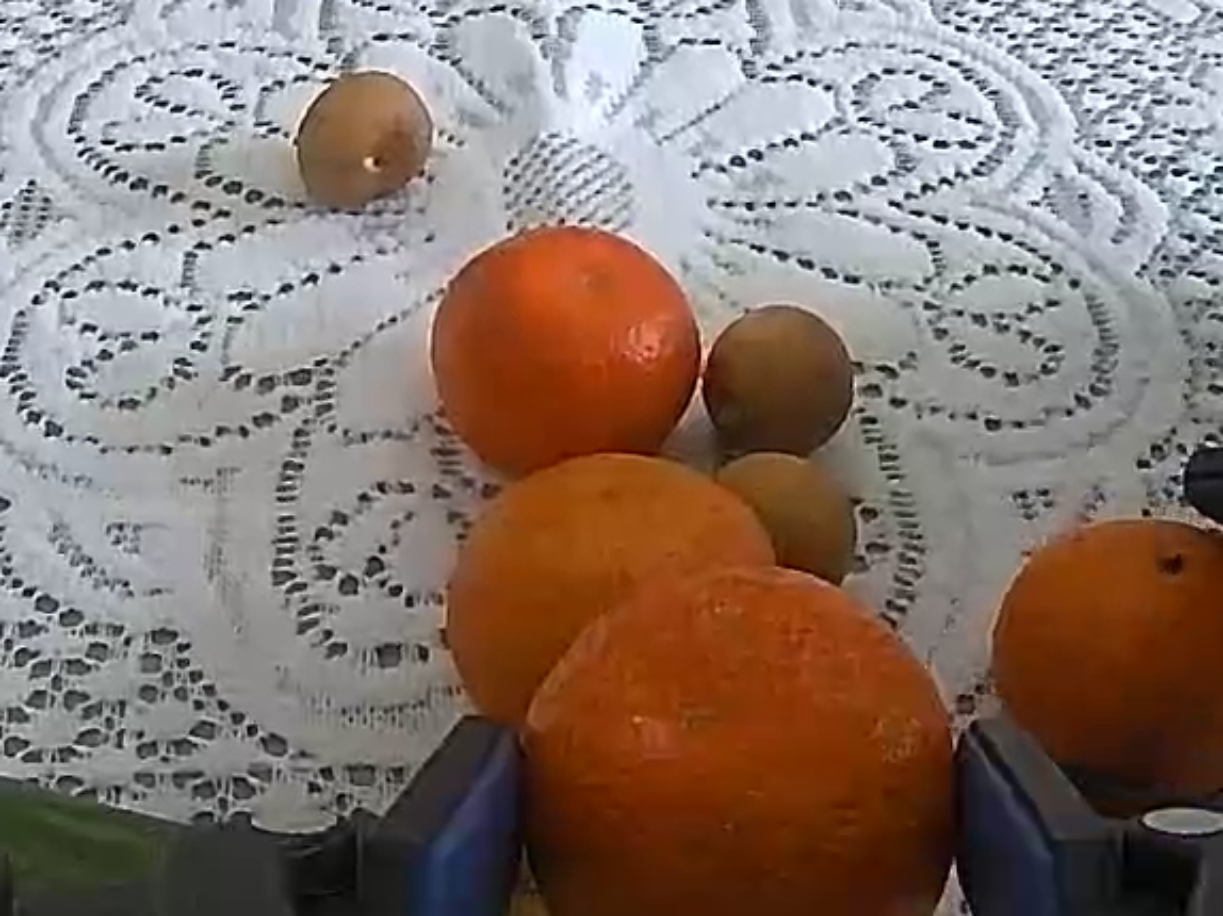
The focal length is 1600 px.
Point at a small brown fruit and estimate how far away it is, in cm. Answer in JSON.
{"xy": [361, 143], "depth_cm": 30.1}
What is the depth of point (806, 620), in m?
0.157
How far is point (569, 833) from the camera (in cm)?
14.8
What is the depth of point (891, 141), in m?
0.355
